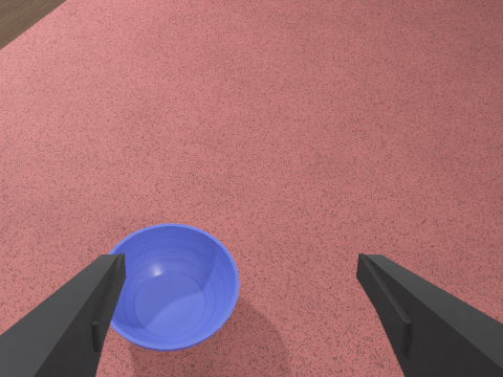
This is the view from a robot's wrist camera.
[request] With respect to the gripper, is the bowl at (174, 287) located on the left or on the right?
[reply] Left
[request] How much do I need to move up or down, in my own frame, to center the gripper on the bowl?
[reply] 14.9 cm down
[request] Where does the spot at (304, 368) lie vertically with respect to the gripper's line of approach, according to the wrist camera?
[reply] 19.2 cm down
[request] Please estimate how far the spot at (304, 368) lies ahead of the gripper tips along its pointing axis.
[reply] About 18.4 cm
